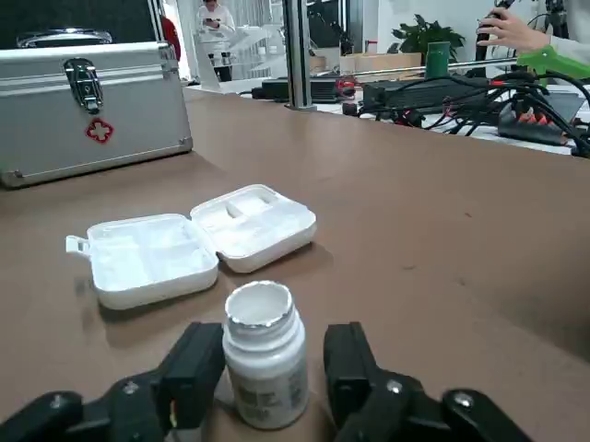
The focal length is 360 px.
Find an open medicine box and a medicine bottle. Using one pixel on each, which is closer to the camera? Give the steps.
Open medicine box: pixel (194, 244), depth ≈ 26.4 cm
Medicine bottle: pixel (264, 372), depth ≈ 12.9 cm
Comparison: 12.9 < 26.4
Answer: medicine bottle
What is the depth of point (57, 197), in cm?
41.8
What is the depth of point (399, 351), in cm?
17.9
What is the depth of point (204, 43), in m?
1.438
